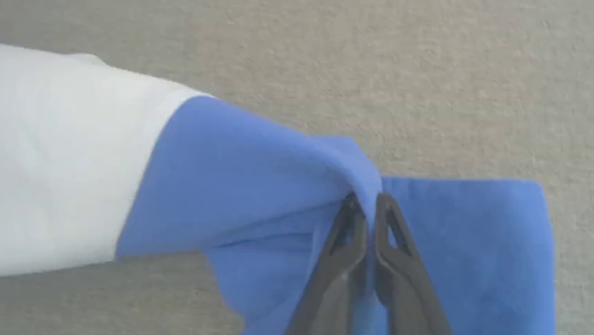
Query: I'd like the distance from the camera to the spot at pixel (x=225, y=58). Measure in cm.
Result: About 21.3 cm
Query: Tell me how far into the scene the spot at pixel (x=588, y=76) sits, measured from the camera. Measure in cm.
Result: About 17.6 cm
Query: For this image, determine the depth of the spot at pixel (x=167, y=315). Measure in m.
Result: About 0.171 m
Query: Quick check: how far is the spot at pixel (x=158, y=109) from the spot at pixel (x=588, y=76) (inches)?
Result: About 8.9 in
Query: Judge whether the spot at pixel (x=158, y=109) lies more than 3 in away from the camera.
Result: Yes
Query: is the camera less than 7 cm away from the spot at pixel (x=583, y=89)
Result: No
